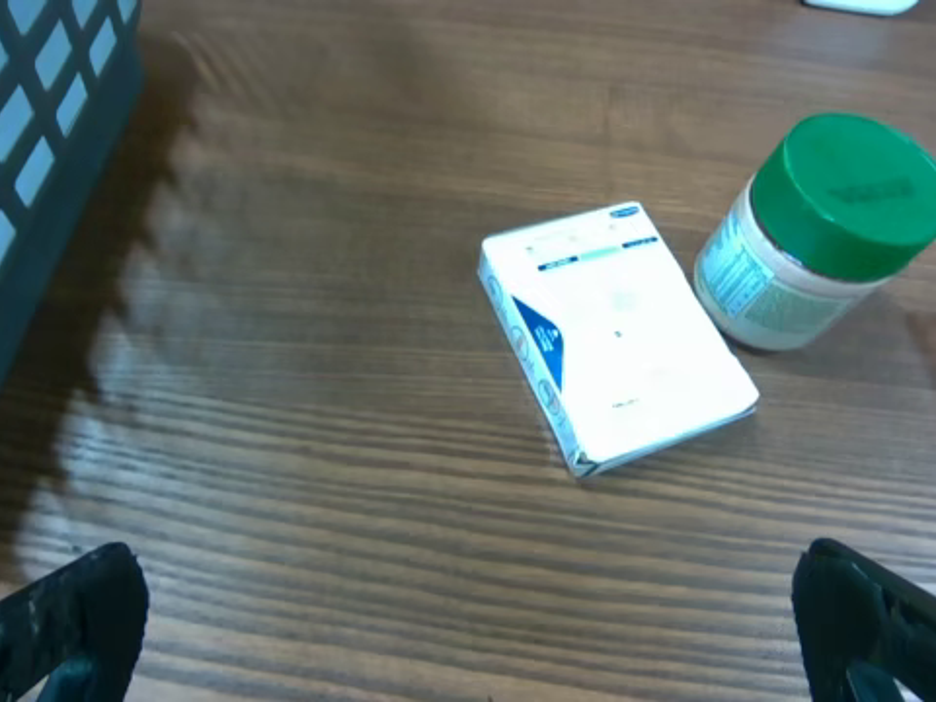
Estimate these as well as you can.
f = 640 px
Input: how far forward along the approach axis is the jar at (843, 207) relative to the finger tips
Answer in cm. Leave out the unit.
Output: 15.6
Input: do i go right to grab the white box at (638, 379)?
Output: yep
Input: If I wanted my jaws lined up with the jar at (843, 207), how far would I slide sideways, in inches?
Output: right 5.3
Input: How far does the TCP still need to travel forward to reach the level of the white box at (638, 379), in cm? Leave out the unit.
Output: 15.2
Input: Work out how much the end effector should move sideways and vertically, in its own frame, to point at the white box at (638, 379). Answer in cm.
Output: right 6.7, down 4.9
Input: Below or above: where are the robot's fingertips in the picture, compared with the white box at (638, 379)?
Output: below
